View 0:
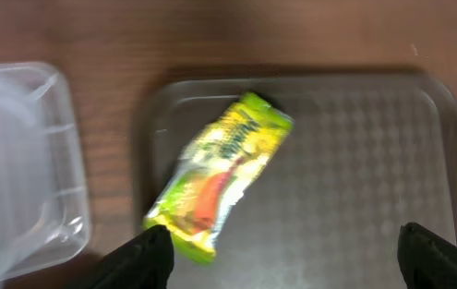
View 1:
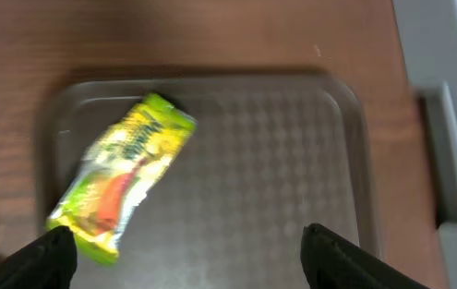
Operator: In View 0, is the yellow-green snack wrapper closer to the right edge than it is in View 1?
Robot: yes
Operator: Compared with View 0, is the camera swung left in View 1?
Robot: no
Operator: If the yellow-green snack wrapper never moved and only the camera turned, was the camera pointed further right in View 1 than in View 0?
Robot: yes
